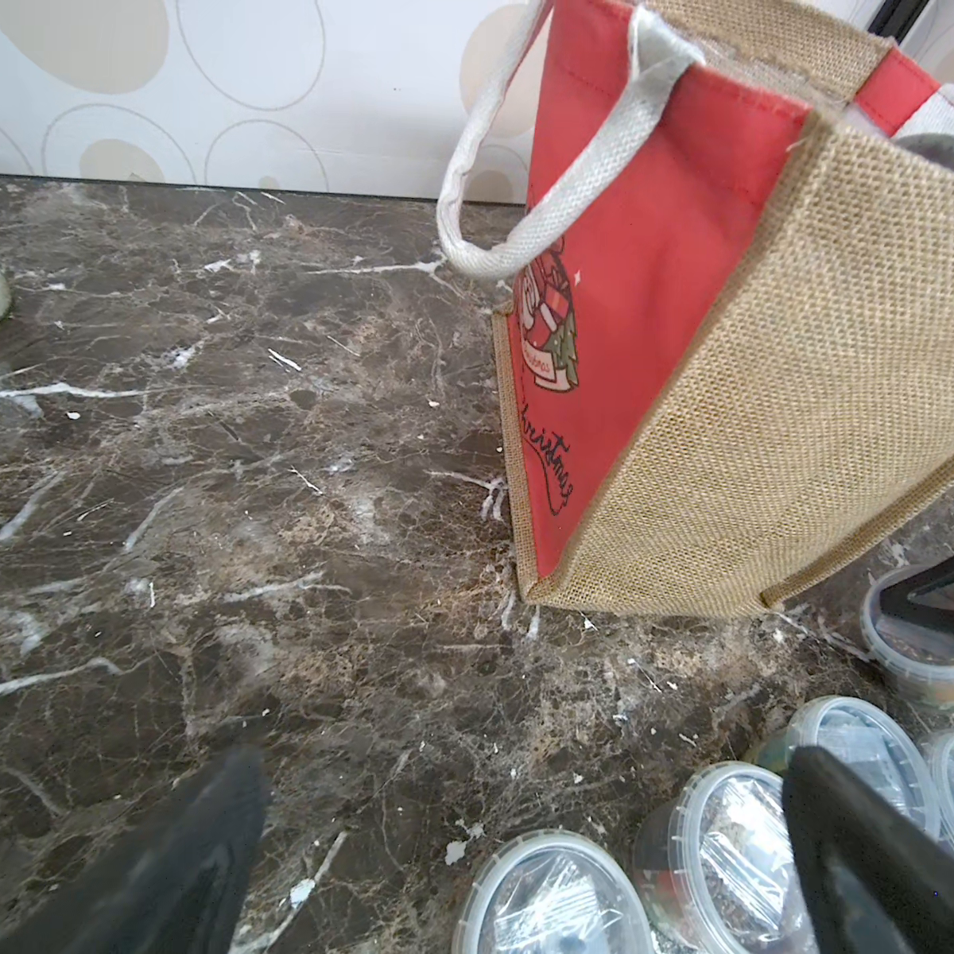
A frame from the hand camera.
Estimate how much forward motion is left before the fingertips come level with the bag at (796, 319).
That'd be 12.2 cm.
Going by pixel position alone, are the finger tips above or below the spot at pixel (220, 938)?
The finger tips appear above the spot at pixel (220, 938) in the picture.
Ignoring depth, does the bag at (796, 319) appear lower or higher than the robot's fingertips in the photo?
In the photo, the bag at (796, 319) appears higher than the robot's fingertips.
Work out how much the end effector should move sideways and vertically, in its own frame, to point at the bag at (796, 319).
Move 9.3 cm right and 5.0 cm up.
